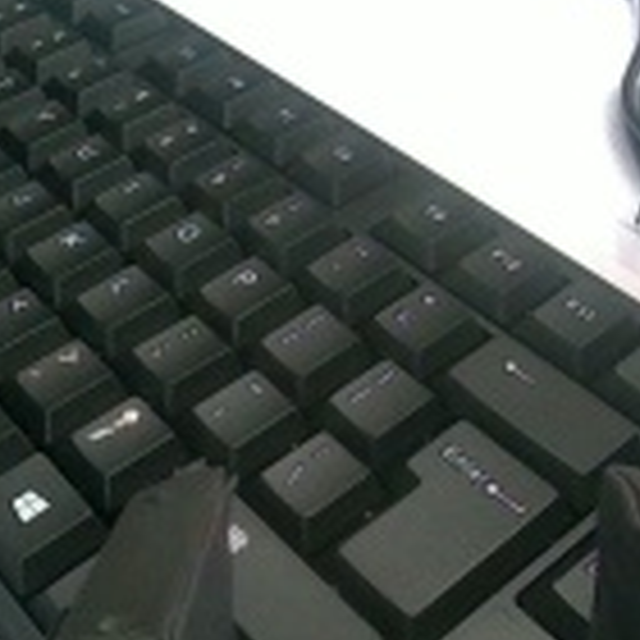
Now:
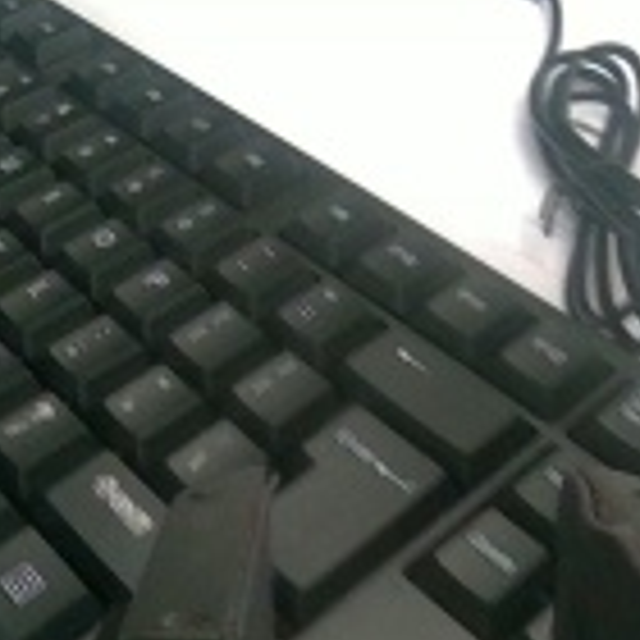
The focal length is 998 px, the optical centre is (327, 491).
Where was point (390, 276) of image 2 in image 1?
[491, 282]
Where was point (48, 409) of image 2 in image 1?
[133, 414]
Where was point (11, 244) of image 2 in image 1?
[91, 237]
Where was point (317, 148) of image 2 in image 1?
[399, 143]
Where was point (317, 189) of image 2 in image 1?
[410, 187]
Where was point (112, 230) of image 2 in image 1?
[196, 225]
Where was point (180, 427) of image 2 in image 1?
[274, 437]
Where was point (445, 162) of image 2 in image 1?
[533, 160]
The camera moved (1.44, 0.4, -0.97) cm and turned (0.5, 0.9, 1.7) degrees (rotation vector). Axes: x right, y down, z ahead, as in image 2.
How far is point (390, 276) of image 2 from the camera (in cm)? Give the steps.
Same point in image 1: (491, 282)
Lens distortion: small
With the camera's turn undone = (491, 282) rotated by (-0.5, -0.9, -1.7) degrees = (469, 287)
Disparity in x = 469 - 390 = 79 px
Pixels from centre = 469 - 327 = 142 px
Depth = (focal length * move right - pixels from centre * move ahead) / disparity = (998 * 1.44 - 142 * (-0.97)) / 79 = (1437.12 - (-137.74)) / 79 = 1574.86 / 79 = 19.9 cm
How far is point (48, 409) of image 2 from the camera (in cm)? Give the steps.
Same point in image 1: (133, 414)
Lens distortion: small
With the camera's turn undone = (133, 414) rotated by (-0.5, -0.9, -1.7) degrees = (115, 429)
Disparity in x = 115 - 48 = 67 px
Pixels from centre = 115 - 327 = -212 px
Depth = (focal length * move right - pixels from centre * move ahead) / disparity = (998 * 1.44 - (-212) * (-0.97)) / 67 = (1437.12 - 205.64) / 67 = 1231.48 / 67 = 18.4 cm
